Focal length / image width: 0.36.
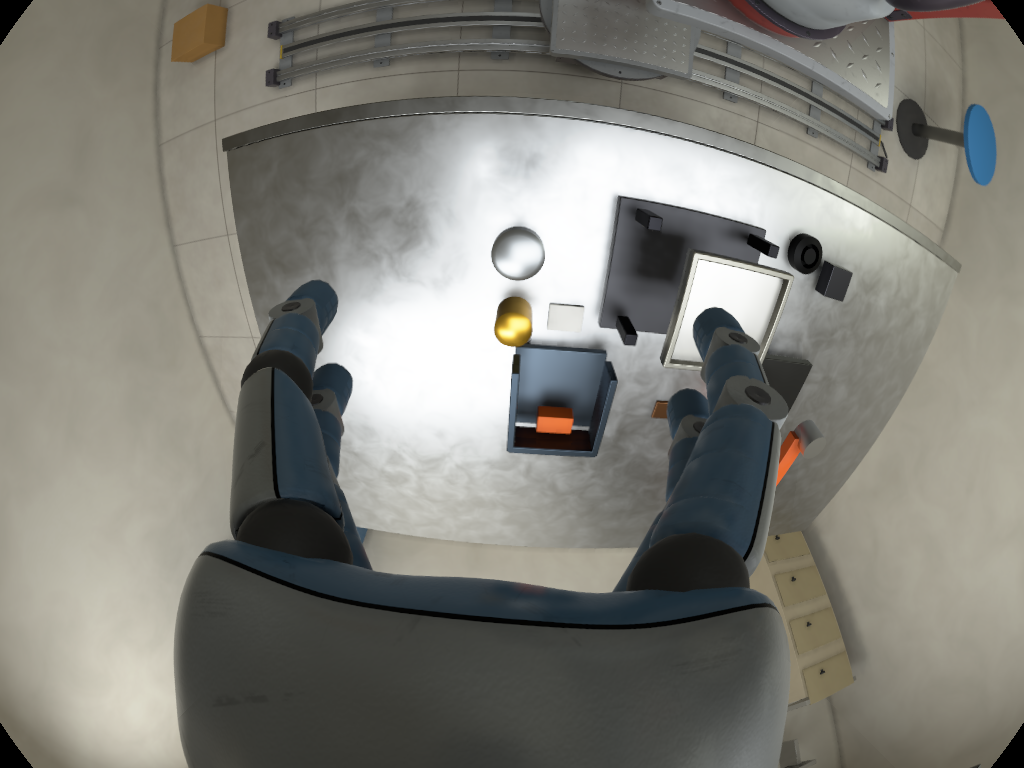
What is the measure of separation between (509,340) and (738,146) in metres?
0.46

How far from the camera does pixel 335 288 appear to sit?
1.819 ft

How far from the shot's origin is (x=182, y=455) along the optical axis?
1.45 meters

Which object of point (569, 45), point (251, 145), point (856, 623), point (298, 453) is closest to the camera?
point (298, 453)

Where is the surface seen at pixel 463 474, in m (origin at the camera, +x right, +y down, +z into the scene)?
(-0.108, 0.201, 0.802)

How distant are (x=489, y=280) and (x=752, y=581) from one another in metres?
2.62

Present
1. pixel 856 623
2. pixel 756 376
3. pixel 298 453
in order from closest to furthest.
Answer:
pixel 298 453
pixel 756 376
pixel 856 623

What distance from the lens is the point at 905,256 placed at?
0.42 metres

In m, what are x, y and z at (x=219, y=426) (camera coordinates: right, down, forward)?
(-1.821, 0.265, 1.792)

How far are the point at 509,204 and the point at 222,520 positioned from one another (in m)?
2.53

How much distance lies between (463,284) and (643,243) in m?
0.27

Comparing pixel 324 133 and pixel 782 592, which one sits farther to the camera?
pixel 782 592

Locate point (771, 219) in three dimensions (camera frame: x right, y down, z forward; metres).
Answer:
(0.410, -0.260, 0.444)

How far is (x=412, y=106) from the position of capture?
39.1cm

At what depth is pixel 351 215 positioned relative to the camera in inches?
19.03

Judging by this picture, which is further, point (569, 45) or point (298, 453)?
point (569, 45)

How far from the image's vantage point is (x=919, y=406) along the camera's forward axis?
121.3cm

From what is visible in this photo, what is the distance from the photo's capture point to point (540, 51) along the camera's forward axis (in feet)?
2.79

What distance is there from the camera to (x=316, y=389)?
4.98 inches

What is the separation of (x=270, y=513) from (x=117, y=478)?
6.795 feet

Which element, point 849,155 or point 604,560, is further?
point 604,560

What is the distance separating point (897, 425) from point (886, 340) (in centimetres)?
178.5

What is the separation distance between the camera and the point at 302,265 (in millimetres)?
530
